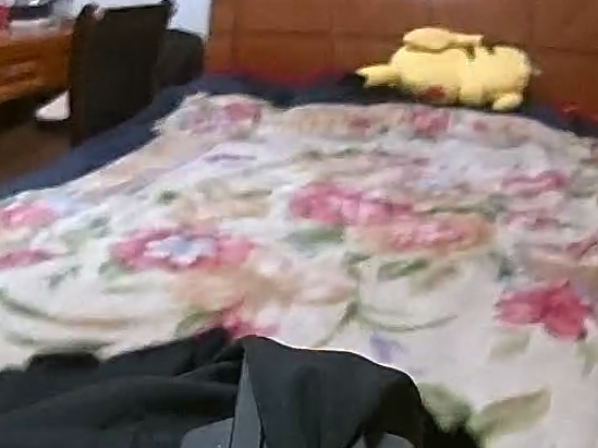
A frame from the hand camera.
For a narrow frame that holds only half the photo, left or right, which half should go in so the yellow plush toy is included?
Answer:
right
If this image were displayed normally, would the yellow plush toy show up on the right or left half?
Answer:
right
